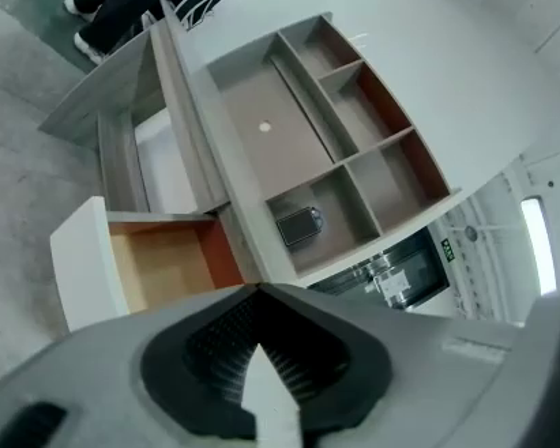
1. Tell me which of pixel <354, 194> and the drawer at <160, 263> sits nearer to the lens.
The drawer at <160, 263>
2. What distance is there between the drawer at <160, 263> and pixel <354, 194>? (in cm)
About 55.8 cm
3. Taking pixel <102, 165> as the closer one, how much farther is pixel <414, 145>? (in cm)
About 11.1 cm
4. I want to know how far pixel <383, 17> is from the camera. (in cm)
About 70.3 cm
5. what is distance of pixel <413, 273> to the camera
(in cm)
About 312.3 cm
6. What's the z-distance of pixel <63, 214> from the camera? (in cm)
About 51.6 cm
